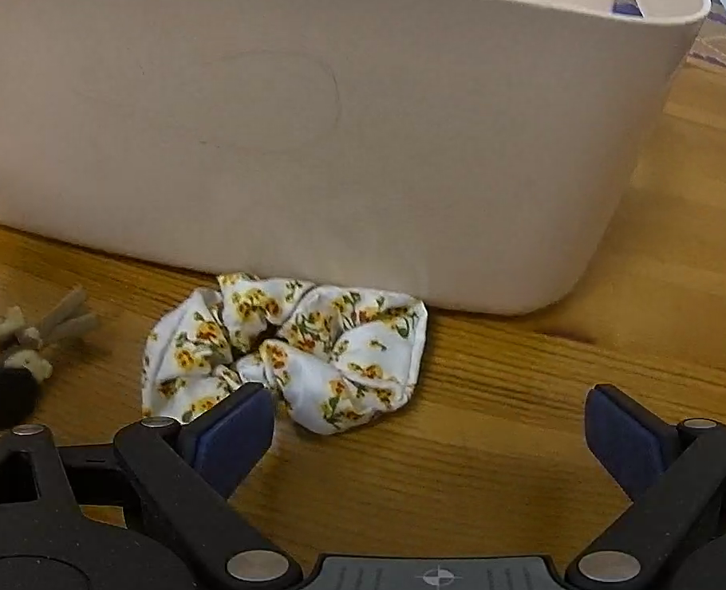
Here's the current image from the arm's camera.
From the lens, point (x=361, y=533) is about 15.7 cm away.
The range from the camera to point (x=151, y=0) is 11.8 cm.
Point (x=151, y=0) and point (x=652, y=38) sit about 11.2 cm from each other.
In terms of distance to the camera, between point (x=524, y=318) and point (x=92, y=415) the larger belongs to point (x=524, y=318).
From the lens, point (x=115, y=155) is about 16.4 cm away.
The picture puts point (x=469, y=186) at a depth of 14.9 cm.
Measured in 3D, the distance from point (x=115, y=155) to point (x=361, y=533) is 12.9 cm.
